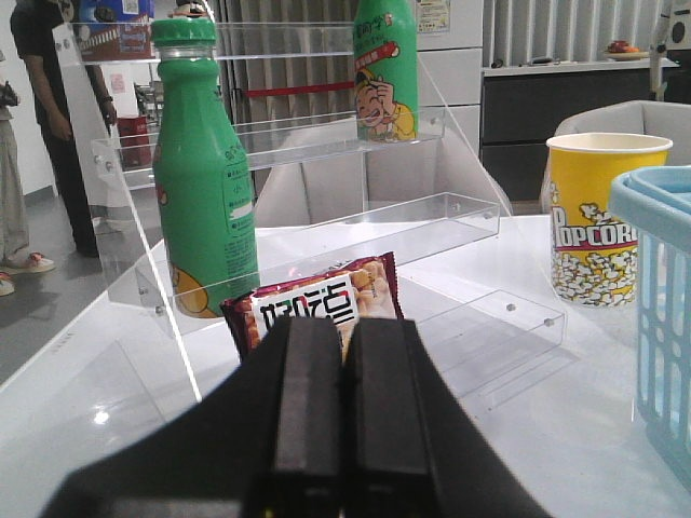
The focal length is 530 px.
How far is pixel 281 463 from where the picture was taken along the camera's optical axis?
71mm

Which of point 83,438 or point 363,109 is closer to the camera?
point 83,438

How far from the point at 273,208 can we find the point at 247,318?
26.14 inches

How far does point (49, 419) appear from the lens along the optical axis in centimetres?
44.8

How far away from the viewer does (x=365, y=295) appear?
399 millimetres

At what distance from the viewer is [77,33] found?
437 mm

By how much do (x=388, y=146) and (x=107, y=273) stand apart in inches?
12.34

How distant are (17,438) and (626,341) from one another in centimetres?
54.6

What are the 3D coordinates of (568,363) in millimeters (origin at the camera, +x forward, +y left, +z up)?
(490, -204, -118)

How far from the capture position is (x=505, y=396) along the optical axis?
0.446 meters

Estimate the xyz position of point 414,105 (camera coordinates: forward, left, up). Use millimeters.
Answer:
(543, -69, 133)

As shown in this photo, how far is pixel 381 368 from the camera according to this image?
0.305 ft

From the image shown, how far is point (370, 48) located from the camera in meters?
0.520

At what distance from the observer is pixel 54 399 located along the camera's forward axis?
0.475 meters

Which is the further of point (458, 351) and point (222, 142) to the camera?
point (458, 351)

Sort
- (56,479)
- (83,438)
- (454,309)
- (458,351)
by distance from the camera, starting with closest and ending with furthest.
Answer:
(56,479) → (83,438) → (458,351) → (454,309)

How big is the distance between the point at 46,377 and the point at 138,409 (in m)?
0.122

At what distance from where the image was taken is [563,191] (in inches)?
22.38

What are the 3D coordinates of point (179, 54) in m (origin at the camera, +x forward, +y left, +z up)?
(0.340, 0.106, 0.115)

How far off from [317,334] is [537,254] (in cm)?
70.3

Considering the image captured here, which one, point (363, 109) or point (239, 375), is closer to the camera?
point (239, 375)

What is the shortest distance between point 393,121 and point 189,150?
247mm

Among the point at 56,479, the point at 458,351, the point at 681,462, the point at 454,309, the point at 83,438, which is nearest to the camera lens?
the point at 681,462
